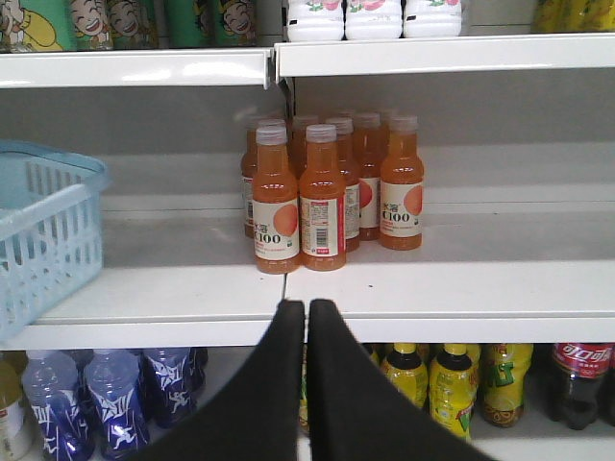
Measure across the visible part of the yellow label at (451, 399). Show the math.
Physical span ≈ 5.9 cm
Endpoints: (430, 399), (474, 399)
Span in the image = 474 - 430 = 44 px
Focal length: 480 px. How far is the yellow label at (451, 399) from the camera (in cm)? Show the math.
Depth = focal length × physical span / span in the image = 480 × 5.9 / 44 = 64.4 cm
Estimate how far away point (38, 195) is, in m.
0.686
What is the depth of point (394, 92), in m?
0.805
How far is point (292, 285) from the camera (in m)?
0.628
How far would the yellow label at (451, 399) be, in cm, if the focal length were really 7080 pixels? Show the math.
Depth = focal length × physical span / span in the image = 7080 × 5.9 / 44 = 949.4 cm
